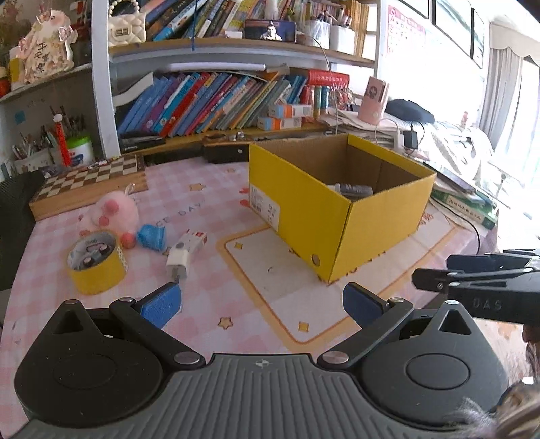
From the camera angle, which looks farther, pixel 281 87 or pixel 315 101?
pixel 315 101

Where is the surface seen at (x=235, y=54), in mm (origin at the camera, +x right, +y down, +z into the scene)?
(-83, -555, 687)

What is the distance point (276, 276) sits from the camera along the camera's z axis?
0.317m

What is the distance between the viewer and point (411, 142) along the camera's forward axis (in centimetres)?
71.4

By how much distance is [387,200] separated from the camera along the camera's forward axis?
10.86 inches

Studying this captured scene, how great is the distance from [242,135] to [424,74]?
1.656m

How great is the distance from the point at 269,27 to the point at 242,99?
252 millimetres

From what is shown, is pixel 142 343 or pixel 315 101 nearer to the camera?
pixel 142 343

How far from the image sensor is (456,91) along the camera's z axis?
1579 mm

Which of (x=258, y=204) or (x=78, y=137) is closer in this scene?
(x=258, y=204)

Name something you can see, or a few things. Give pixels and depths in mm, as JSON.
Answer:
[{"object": "yellow tape roll", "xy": [96, 266], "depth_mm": 256}, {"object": "white charger", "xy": [184, 251], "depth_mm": 312}, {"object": "yellow box", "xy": [338, 209], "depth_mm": 255}]

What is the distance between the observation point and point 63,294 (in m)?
0.259

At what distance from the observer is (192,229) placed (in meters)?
0.392

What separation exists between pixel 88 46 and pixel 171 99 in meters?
0.302

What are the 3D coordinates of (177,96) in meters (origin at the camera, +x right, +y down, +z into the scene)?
(-0.236, -0.367, 0.625)

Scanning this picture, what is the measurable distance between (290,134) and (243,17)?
0.427 m

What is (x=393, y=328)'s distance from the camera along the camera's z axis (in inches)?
2.78

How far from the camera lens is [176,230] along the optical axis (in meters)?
0.388
